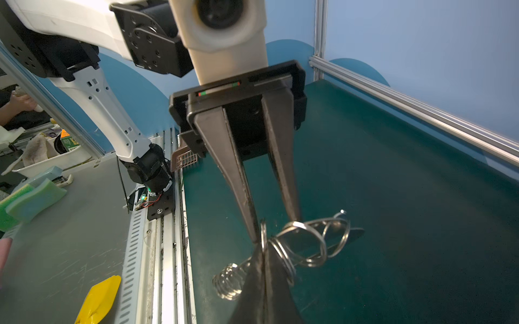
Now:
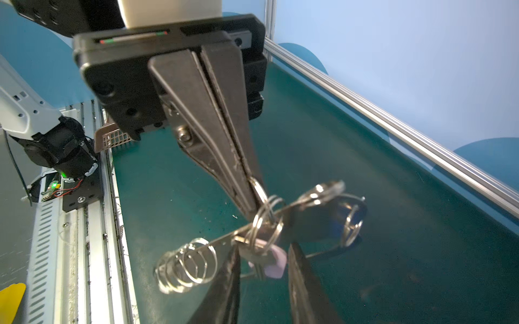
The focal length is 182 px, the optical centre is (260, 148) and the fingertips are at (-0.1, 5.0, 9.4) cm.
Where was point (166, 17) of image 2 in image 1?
[227, 73]
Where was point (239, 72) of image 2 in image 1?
[290, 113]
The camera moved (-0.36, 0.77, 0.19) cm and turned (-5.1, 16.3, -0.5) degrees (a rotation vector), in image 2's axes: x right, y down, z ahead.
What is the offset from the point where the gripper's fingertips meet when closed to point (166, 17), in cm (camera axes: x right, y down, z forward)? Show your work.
In image 1: (227, 73)
Lens distortion: small, but non-square pixels can throw off triangulation
Depth by eye ≈ 9.8 cm
Right of the camera ≈ -5.1 cm
Down from the camera ≈ -6.6 cm
Offset = (right, down, depth) − fingertips = (-5.1, -6.6, 9.8) − (-0.1, 5.0, 9.4) = (-5.0, -11.6, 0.4) cm
Would the fingertips close on that exact spot? no
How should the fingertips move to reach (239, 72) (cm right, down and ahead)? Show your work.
In image 1: (290, 113)
Lens distortion: small, but non-square pixels can throw off triangulation
Depth by eye ≈ 9.4 cm
Right of the camera ≈ -1.1 cm
Down from the camera ≈ -3.7 cm
Offset = (right, down, depth) − fingertips = (-1.1, -3.7, 9.4) − (-0.1, 5.0, 9.4) = (-1.0, -8.7, 0.0) cm
Would the fingertips close on that exact spot? no
